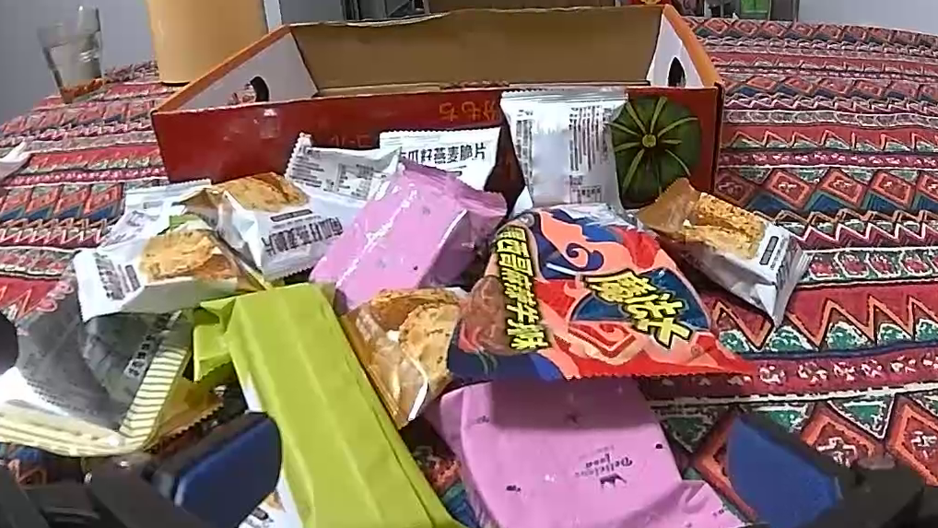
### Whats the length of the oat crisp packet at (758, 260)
~7.4 centimetres

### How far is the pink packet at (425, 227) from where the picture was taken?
~28.0 centimetres

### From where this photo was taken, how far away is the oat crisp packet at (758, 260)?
~28.2 centimetres

